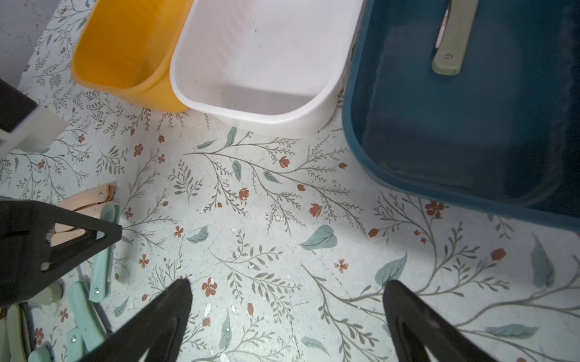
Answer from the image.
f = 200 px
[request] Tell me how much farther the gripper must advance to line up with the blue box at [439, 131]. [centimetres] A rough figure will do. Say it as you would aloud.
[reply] eleven centimetres
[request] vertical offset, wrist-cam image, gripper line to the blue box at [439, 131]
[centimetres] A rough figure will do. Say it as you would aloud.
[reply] up: four centimetres
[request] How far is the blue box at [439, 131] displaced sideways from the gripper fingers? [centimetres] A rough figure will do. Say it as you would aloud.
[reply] right: thirteen centimetres
